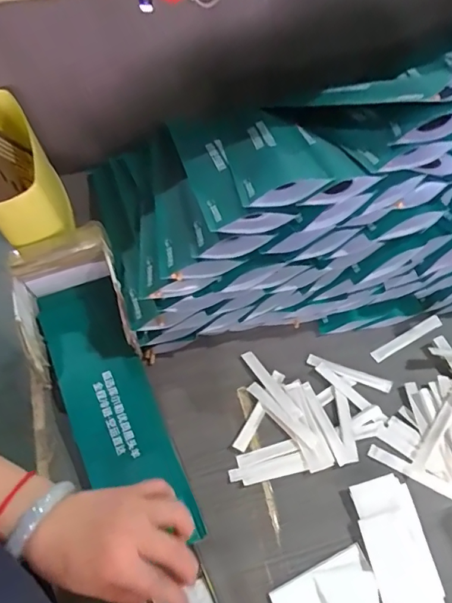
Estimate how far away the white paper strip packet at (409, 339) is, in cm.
50.5
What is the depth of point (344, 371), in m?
0.481
